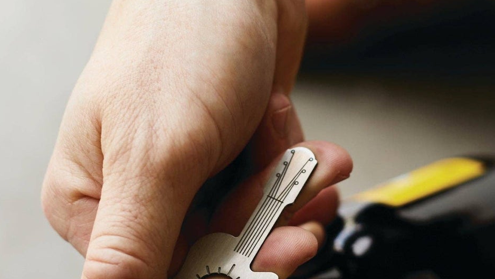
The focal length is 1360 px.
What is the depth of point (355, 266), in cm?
52.0
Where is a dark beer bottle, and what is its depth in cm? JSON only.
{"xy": [400, 262], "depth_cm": 54.0}
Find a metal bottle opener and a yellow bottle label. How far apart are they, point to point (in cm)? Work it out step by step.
Metal bottle opener: at (240, 274), depth ≈ 45.8 cm
Yellow bottle label: at (425, 181), depth ≈ 59.2 cm
Gap across the image ≈ 8.0 cm
Depth gap = 59.2 - 45.8 = 13.4 cm
Distance = sqrt(gap across the image^2 + depth gap^2) = sqrt(8.0^2 + 13.4^2) = 15.6 cm
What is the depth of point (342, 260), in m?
0.52
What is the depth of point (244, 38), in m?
0.49
